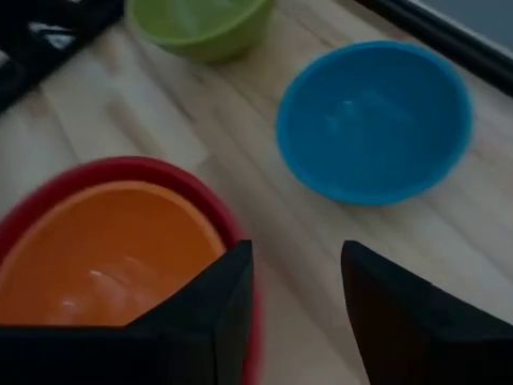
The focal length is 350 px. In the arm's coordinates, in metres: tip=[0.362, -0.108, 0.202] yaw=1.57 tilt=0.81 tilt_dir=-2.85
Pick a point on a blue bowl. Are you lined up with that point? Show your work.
Blue bowl: pixel (375, 118)
Where the gripper would land if lowered straight down: (344, 309)
Offset right in the image ≈ 0.047 m
Offset up in the image ≈ 0.179 m
Image right, in the arm's axes = (cos(yaw), sin(yaw)) = (cos(1.57), sin(1.57)) = (0.001, 1.000)
Image up, in the arm's axes = (-sin(yaw), cos(yaw)) = (-1.000, 0.001)
Move = offset right × image right + offset up × image up = 0.047 × (0.001, 1.000) + 0.179 × (-1.000, 0.001) = (-0.179, 0.047) m
Target = tip + move = (0.362, -0.108) + (-0.179, 0.047) = (0.183, -0.061) m
Length of the move = √((-0.179)² + 0.047²) = 0.185 m
Lined up (within 0.02 m)? 0.185 ≥ 0.02, so no
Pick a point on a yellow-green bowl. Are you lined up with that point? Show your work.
Yellow-green bowl: pixel (198, 21)
Where the gripper would land if lowered straight down: (344, 309)
Offset right in the image ≈ -0.155 m
Offset up in the image ≈ 0.364 m
Image right, in the arm's axes = (cos(yaw), sin(yaw)) = (cos(1.57), sin(1.57)) = (0.001, 1.000)
Image up, in the arm's axes = (-sin(yaw), cos(yaw)) = (-1.000, 0.001)
Move = offset right × image right + offset up × image up = -0.155 × (0.001, 1.000) + 0.364 × (-1.000, 0.001) = (-0.364, -0.155) m
Target = tip + move = (0.362, -0.108) + (-0.364, -0.155) = (-0.002, -0.263) m
Length of the move = √((-0.364)² + (-0.155)²) = 0.396 m
Lined up (within 0.02 m)? 0.396 ≥ 0.02, so no
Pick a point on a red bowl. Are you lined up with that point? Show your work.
Red bowl: pixel (5, 237)
Where the gripper would land if lowered straight down: (344, 309)
Offset right in the image ≈ -0.277 m
Offset up in the image ≈ 0.056 m
Image right, in the arm's axes = (cos(yaw), sin(yaw)) = (cos(1.57), sin(1.57)) = (0.001, 1.000)
Image up, in the arm's axes = (-sin(yaw), cos(yaw)) = (-1.000, 0.001)
Move = offset right × image right + offset up × image up = -0.277 × (0.001, 1.000) + 0.056 × (-1.000, 0.001) = (-0.056, -0.277) m
Target = tip + move = (0.362, -0.108) + (-0.056, -0.277) = (0.306, -0.385) m
Length of the move = √((-0.056)² + (-0.277)²) = 0.283 m
Lined up (within 0.02 m)? 0.283 ≥ 0.02, so no
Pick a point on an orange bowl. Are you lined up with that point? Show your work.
Orange bowl: pixel (94, 262)
Where the gripper would land if lowered straight down: (344, 309)
Offset right in the image ≈ -0.214 m
Offset up in the image ≈ 0.039 m
Image right, in the arm's axes = (cos(yaw), sin(yaw)) = (cos(1.57), sin(1.57)) = (0.001, 1.000)
Image up, in the arm's axes = (-sin(yaw), cos(yaw)) = (-1.000, 0.001)
Move = offset right × image right + offset up × image up = -0.214 × (0.001, 1.000) + 0.039 × (-1.000, 0.001) = (-0.039, -0.214) m
Target = tip + move = (0.362, -0.108) + (-0.039, -0.214) = (0.323, -0.322) m
Length of the move = √((-0.039)² + (-0.214)²) = 0.218 m
Lined up (within 0.02 m)? 0.218 ≥ 0.02, so no
